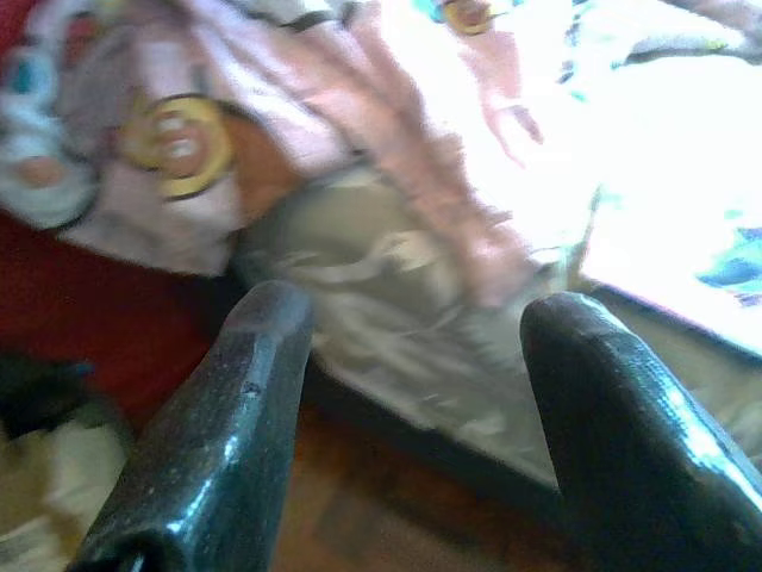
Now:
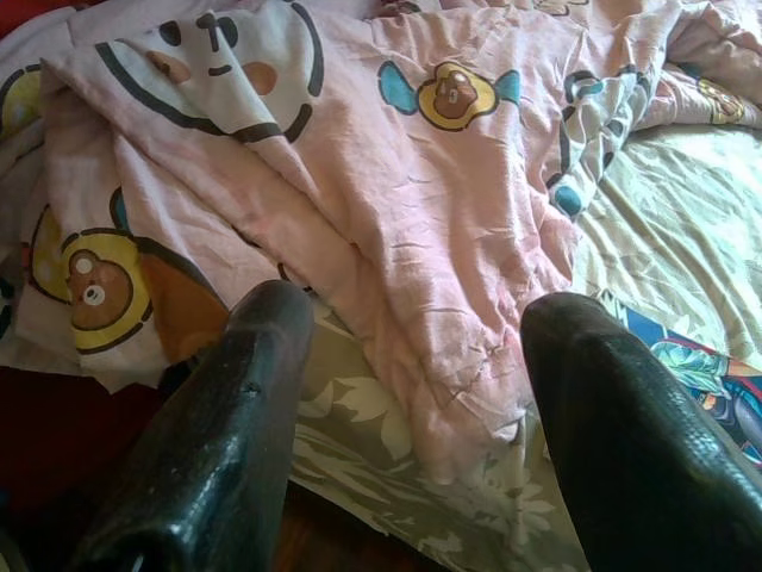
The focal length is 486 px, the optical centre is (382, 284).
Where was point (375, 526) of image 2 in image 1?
[418, 417]
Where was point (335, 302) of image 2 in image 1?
[385, 162]
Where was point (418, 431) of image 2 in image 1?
[466, 261]
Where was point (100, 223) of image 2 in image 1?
[187, 90]
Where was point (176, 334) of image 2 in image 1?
[251, 189]
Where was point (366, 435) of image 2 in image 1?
[414, 285]
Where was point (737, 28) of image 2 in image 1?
out of view
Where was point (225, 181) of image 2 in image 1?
[288, 62]
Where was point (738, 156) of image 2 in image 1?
[729, 79]
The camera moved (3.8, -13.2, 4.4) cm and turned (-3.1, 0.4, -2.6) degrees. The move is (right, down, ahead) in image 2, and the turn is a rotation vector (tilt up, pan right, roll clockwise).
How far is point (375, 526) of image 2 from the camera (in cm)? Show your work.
Match in image 1: (418, 417)
Lens distortion: small
Corrected for the turn = (418, 417) rotated by (3.1, -0.4, 2.6) degrees = (409, 390)
Disparity in y = 390 - 526 = -136 px
Pixels from centre = 390 - 284 = 106 px
Depth = (focal length * move down - pixels from centre * move ahead) / disparity = (486 * (-13.2) - 106 * 4.4) / (-136) = (-6415.2 - 466.4) / (-136) = -6881.6 / (-136) = 50.6 cm
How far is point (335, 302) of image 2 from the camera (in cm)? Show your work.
Match in image 1: (385, 162)
Lens distortion: small
Corrected for the turn = (385, 162) rotated by (3.1, -0.4, 2.6) degrees = (388, 134)
Disparity in y = 134 - 302 = -168 px
Pixels from centre = 134 - 284 = -150 px
Depth = (focal length * move down - pixels from centre * move ahead) / disparity = (486 * (-13.2) - (-150) * 4.4) / (-168) = (-6415.2 - (-660)) / (-168) = -5755.2 / (-168) = 34.3 cm
